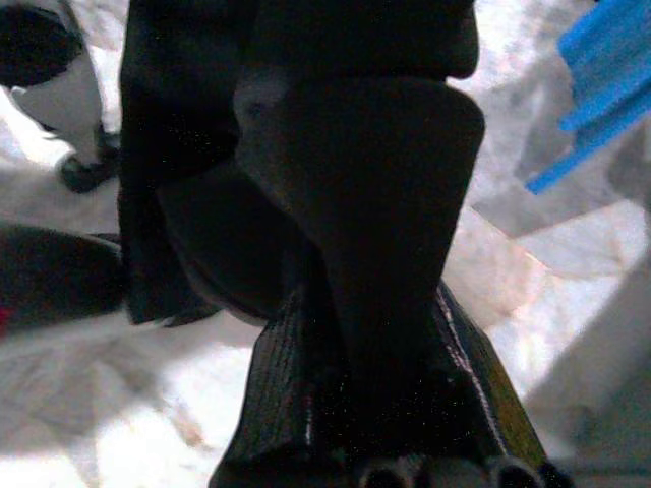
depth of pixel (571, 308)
That's 0.757 m.

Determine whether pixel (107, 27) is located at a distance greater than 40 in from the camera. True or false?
false

